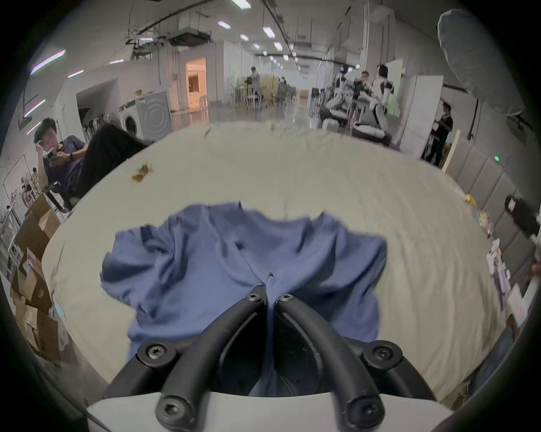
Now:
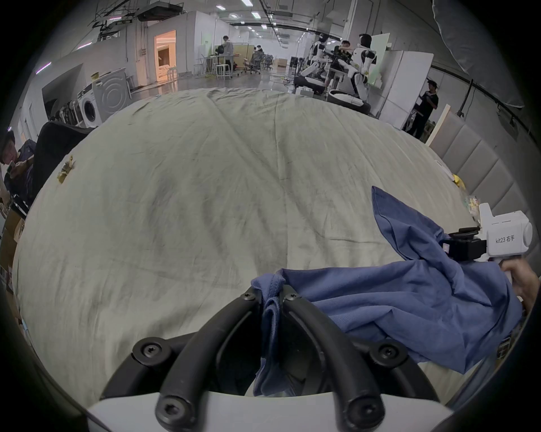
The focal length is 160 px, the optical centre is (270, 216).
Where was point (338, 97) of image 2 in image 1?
[361, 129]
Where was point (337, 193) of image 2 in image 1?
[389, 210]
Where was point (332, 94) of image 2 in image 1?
[356, 126]
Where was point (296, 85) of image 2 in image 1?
[322, 118]
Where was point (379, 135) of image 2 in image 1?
[406, 169]
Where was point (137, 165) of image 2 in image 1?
[251, 181]
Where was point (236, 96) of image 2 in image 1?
[296, 135]
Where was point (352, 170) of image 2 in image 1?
[394, 197]
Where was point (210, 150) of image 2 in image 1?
[308, 179]
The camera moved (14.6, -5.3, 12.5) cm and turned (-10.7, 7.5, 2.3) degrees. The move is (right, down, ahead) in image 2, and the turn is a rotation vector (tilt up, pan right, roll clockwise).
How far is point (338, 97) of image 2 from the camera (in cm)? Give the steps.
Same point in image 1: (361, 129)
Lens distortion: too large to triangulate
Depth by eye: about 191.7 cm
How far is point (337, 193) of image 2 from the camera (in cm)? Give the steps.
Same point in image 1: (389, 210)
Lens distortion: too large to triangulate
Depth by eye: about 23.0 cm
